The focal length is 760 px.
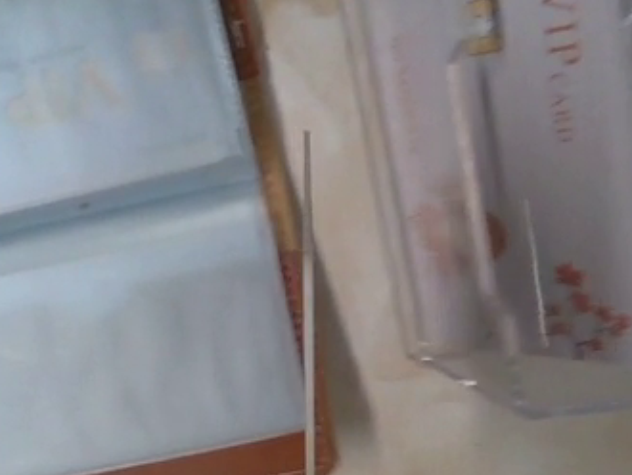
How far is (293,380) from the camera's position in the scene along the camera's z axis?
0.619 ft

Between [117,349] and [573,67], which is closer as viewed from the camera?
[573,67]

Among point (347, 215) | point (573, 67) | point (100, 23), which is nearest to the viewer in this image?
point (573, 67)

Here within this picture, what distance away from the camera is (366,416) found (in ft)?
0.676

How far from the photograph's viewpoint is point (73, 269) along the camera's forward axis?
18.4 centimetres

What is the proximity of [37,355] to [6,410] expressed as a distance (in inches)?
0.65

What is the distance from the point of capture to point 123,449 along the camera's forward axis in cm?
18.7

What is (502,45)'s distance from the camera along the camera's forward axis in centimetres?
15.8

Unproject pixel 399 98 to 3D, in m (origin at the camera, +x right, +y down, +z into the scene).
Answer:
(0.021, -0.034, 0.188)

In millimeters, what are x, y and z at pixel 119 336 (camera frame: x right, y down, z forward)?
(-49, 24, 186)

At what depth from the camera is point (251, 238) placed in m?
0.189

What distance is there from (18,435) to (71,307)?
3.6 cm

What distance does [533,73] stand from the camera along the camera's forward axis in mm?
156

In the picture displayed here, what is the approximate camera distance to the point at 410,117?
190 millimetres

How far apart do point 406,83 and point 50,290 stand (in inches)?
4.00

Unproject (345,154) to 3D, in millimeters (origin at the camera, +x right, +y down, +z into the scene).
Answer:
(7, -21, 191)

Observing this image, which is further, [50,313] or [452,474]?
[452,474]

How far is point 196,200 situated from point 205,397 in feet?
0.161

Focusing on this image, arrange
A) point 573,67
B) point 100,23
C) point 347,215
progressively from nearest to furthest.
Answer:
point 573,67 < point 100,23 < point 347,215

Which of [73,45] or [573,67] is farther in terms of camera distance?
[73,45]

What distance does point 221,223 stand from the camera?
187 mm

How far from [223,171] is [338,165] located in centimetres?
3.0

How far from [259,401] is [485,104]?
0.293ft
